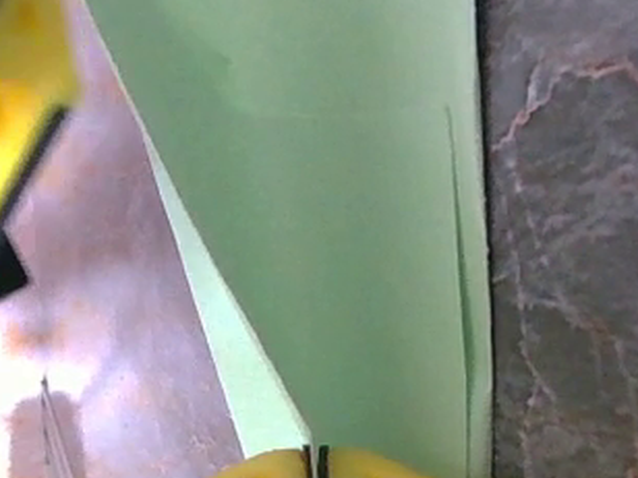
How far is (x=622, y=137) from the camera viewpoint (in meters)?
0.064

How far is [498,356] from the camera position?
0.273ft

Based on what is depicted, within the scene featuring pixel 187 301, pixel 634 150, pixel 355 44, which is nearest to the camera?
pixel 634 150

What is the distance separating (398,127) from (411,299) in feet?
0.060

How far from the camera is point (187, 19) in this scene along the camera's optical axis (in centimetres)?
9.7

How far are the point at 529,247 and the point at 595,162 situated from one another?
12 mm

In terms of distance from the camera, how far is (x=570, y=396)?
0.242 ft

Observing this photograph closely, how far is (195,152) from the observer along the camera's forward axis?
10.0cm

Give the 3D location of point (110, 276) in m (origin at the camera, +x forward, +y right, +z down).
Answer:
(0.305, -0.078, 0.014)

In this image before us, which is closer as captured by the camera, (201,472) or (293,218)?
(293,218)

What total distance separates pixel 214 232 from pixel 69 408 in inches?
17.65

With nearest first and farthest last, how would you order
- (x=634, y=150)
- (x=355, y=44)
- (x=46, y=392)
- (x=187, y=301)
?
1. (x=634, y=150)
2. (x=355, y=44)
3. (x=187, y=301)
4. (x=46, y=392)

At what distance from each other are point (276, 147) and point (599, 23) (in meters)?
0.041

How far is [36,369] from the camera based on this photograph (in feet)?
2.284

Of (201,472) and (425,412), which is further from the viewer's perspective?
(201,472)

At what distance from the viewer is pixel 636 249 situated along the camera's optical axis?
0.210ft

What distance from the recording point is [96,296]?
34.6 cm

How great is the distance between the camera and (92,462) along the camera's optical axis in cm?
42.3

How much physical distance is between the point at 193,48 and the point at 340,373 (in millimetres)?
42

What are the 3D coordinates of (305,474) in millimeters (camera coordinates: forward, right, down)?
(85, -1, 24)

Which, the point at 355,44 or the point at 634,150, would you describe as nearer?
the point at 634,150

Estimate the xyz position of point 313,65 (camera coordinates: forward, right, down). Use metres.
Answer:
(0.089, -0.001, -0.019)

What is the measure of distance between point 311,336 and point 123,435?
9.54 inches
